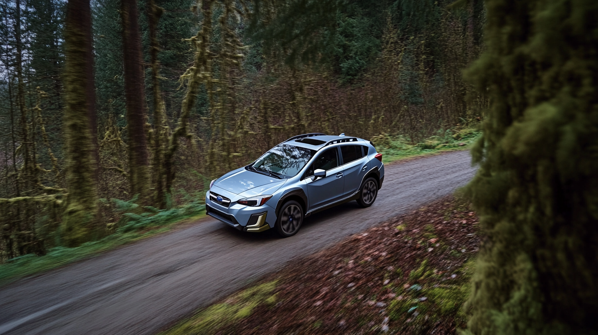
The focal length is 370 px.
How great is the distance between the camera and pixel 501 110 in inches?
95.2

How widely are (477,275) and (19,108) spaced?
15.4 m

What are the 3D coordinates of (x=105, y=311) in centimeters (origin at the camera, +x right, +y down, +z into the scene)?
(-275, 204, 522)

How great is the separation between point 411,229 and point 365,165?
292 cm

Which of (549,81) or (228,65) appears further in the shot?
(228,65)

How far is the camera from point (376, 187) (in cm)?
978

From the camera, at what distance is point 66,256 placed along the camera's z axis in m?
7.25

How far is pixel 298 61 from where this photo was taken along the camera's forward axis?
19.0ft

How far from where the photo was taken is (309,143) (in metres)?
9.05

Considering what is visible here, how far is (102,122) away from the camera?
18172 mm

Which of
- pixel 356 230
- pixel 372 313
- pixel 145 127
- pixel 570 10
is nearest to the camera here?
pixel 570 10

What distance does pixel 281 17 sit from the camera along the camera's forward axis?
5320 millimetres

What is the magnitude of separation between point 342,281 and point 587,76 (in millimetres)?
4179

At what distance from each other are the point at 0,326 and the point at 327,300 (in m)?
4.47

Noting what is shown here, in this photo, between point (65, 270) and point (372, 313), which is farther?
point (65, 270)

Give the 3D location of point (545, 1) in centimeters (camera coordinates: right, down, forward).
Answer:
(133, -90, 198)

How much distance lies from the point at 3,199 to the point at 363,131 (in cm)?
1519

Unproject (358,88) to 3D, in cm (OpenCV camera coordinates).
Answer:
(319, -423, 1977)

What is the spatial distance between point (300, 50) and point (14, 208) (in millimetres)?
11205

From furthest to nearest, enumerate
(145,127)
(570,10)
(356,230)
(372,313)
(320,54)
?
(145,127) → (356,230) → (320,54) → (372,313) → (570,10)

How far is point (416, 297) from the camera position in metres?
4.35

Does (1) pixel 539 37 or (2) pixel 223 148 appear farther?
(2) pixel 223 148

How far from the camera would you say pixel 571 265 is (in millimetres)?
1977
